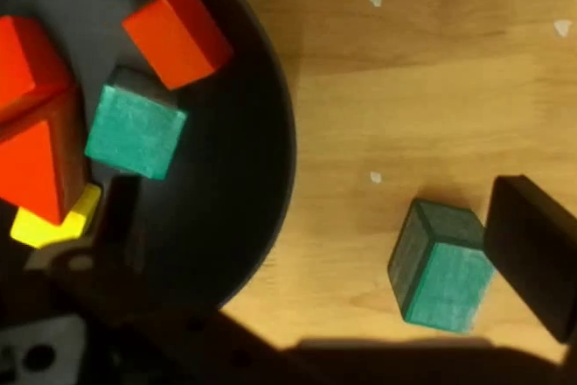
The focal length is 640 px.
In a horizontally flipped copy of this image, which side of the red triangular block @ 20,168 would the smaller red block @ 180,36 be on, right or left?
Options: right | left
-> left
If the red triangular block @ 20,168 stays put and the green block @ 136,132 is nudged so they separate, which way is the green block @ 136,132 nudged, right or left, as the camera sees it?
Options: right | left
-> right
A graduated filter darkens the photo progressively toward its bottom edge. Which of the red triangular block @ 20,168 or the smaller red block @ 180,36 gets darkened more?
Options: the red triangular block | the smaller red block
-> the red triangular block
